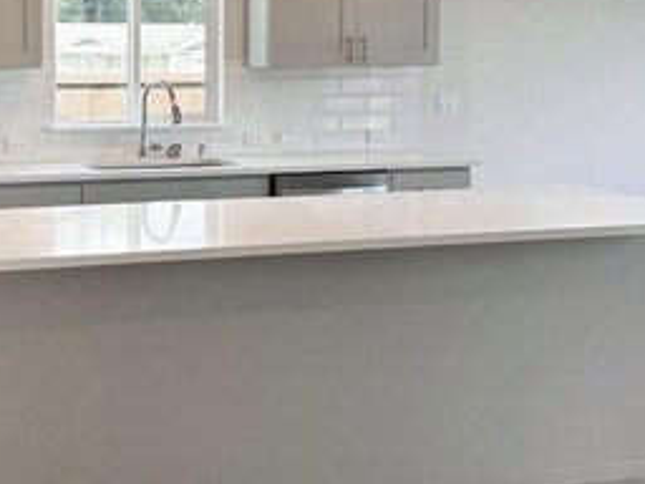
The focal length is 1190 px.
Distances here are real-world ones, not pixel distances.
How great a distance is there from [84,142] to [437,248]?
2452 mm

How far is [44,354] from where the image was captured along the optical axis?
320cm

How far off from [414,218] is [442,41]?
2944mm

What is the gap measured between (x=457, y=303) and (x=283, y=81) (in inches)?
100

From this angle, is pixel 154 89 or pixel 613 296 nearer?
pixel 613 296

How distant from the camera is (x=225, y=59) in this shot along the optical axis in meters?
5.85

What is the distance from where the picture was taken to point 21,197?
486 centimetres

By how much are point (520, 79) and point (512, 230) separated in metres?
3.30

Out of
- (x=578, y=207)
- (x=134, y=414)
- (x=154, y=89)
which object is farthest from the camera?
(x=154, y=89)

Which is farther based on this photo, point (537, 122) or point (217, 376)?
point (537, 122)

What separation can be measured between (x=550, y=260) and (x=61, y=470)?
5.43ft

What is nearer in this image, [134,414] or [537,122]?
[134,414]

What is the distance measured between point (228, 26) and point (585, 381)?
2.72 m

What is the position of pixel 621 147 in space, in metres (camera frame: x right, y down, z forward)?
(1.66, -0.54, 6.95)

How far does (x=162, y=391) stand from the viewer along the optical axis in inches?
133

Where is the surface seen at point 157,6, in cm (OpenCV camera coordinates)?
(-81, -116, 581)

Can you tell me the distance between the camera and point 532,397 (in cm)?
390

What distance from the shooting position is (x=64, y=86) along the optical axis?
5.63 metres

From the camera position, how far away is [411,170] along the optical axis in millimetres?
5621

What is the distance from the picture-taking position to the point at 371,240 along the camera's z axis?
331 cm

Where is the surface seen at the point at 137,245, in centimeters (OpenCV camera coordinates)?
(-49, 1, 311)

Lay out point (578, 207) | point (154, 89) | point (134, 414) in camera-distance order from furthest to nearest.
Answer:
1. point (154, 89)
2. point (578, 207)
3. point (134, 414)

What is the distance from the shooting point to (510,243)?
3700mm
